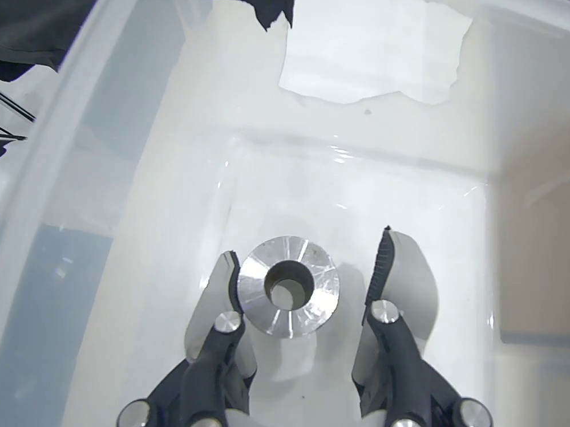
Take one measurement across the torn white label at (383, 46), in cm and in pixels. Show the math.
True size: about 7.1 cm
Endpoints: (292, 27), (459, 63)
Size in pixels = sqrt((459 - 292)^2 + (63 - 27)^2) = 171 px
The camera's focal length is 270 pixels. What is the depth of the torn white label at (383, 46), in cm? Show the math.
Depth = focal length * true size / size in pixels = 270 * 7.1 / 171 = 11.2 cm
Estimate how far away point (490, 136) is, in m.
0.148
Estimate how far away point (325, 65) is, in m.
0.121
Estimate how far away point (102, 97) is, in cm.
6.7
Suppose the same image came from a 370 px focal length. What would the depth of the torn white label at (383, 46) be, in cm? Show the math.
Depth = focal length * true size / size in pixels = 370 * 7.1 / 171 = 15.4 cm
